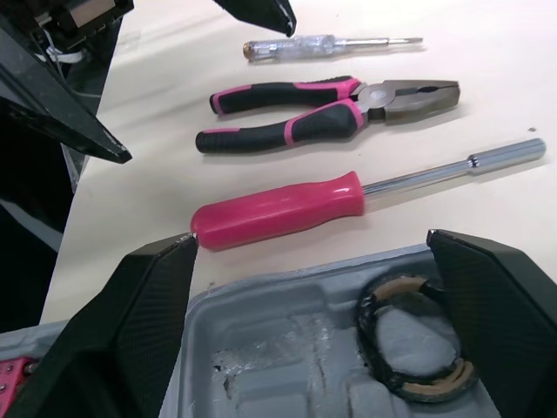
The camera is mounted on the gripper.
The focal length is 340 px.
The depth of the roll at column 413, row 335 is 13.1 centimetres.
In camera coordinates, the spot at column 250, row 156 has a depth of 22.4 centimetres.
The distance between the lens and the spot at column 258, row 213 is 17.3 centimetres.
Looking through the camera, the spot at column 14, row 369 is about 15.1 centimetres away.
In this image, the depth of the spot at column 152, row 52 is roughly 34.4 centimetres.
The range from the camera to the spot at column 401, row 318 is 13.6 centimetres.
